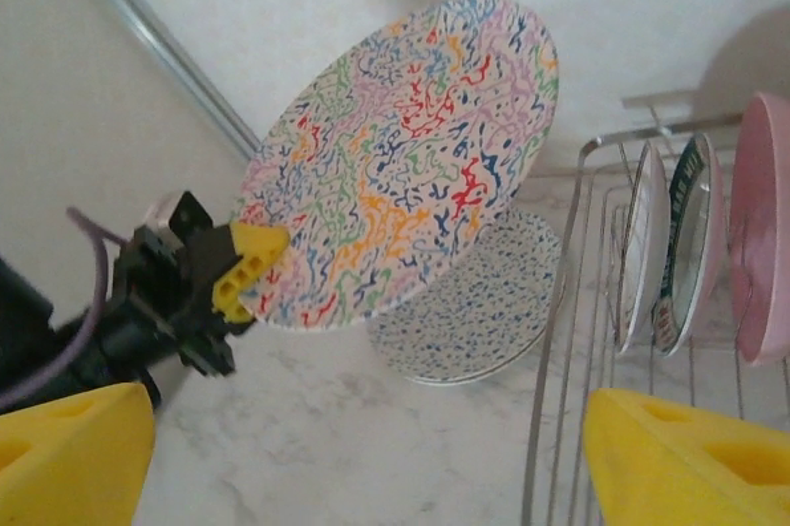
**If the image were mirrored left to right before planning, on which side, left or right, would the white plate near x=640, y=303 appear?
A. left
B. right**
A. left

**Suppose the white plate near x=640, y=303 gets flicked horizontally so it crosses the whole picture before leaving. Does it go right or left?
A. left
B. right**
A. left

